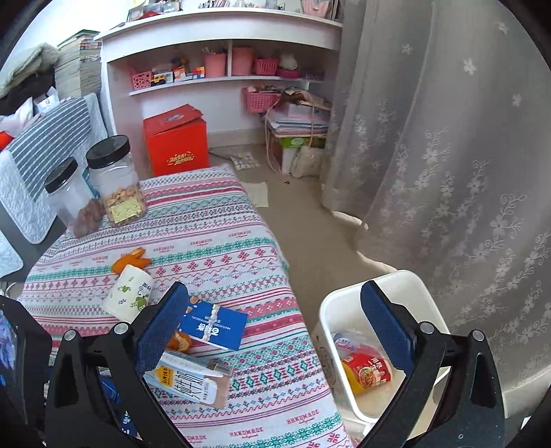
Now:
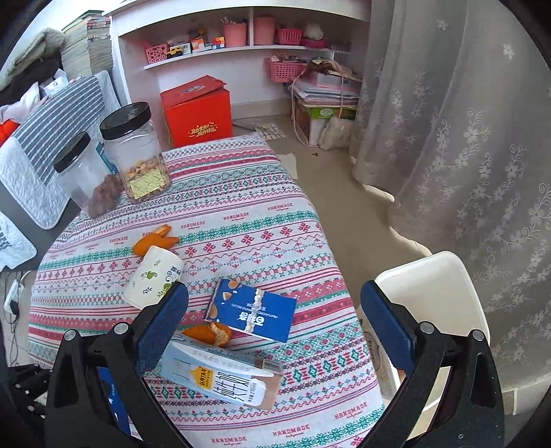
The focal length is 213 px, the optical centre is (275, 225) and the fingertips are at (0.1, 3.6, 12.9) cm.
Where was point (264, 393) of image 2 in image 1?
[216, 392]
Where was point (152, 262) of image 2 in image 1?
[126, 278]
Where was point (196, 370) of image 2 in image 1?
[159, 369]
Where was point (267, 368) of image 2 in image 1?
[218, 370]
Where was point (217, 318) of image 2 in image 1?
[179, 328]
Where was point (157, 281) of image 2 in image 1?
[130, 294]
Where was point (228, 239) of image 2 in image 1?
[192, 262]
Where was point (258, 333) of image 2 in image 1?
[214, 342]
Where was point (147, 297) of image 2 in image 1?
[122, 308]
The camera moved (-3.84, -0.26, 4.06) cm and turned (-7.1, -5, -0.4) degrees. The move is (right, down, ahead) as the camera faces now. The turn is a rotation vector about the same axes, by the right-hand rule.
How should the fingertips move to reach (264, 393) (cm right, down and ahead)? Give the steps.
In image 1: (216, 392)
Lens distortion: too large to triangulate
Estimated depth ~ 15.5 cm
Right of the camera ~ -1.1 cm
Down from the camera ~ 16.0 cm
Offset = (right, down, depth) - fingertips = (-1.1, 16.0, 15.5) - (0.1, 3.6, 12.9) = (-1.2, 12.4, 2.6) cm
Between the fingers? no
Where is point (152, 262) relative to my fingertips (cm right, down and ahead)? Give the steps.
In image 1: (126, 278)
Lens distortion: too large to triangulate
Estimated depth ~ 22.2 cm
Right of the camera ~ -14.9 cm
Down from the camera ~ 4.4 cm
Offset = (right, down, depth) - fingertips = (-14.9, 4.4, 22.2) - (0.1, 3.6, 12.9) = (-15.0, 0.8, 9.3) cm
Between the fingers? no
